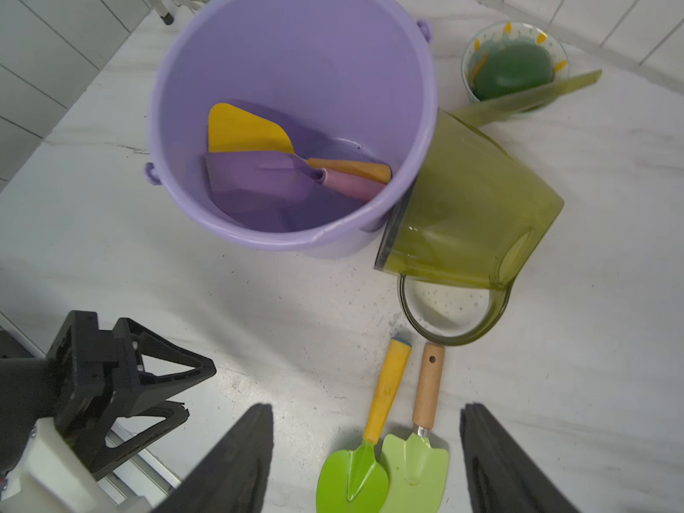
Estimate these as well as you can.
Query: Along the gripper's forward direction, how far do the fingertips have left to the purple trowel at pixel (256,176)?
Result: 18.8 cm
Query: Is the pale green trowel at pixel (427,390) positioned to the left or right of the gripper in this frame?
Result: right
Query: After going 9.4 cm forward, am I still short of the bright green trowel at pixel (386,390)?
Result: yes
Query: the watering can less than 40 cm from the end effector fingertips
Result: yes
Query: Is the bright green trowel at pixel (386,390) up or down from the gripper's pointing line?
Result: down
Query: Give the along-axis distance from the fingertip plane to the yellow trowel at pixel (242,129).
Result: 23.6 cm
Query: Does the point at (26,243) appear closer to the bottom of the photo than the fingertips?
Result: no
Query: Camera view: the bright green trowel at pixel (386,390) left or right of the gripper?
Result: right
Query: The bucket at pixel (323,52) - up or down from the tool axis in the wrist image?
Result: up
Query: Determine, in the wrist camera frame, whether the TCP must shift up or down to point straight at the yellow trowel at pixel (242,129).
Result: up
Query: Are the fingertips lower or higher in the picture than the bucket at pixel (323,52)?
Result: lower
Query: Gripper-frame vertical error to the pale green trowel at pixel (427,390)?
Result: down by 17.2 cm
